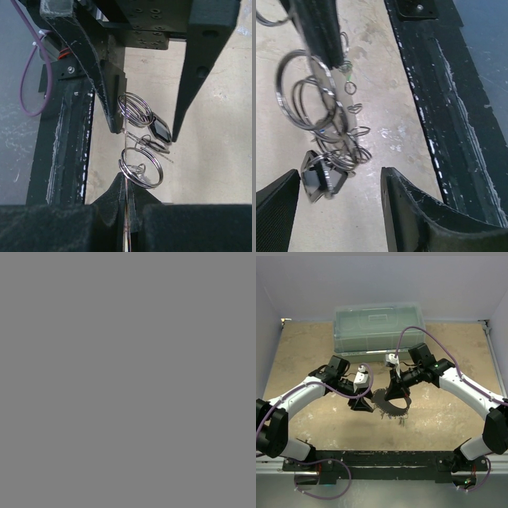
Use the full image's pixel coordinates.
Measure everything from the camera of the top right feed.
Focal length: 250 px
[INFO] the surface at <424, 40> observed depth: 39.7 centimetres
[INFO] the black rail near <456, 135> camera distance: 34.4 centimetres
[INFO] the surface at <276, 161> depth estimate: 26.1 centimetres
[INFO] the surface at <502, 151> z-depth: 35.2 centimetres
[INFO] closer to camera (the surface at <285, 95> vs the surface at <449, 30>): the surface at <285, 95>
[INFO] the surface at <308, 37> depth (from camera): 9.8 centimetres
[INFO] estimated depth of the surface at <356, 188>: 27.7 centimetres
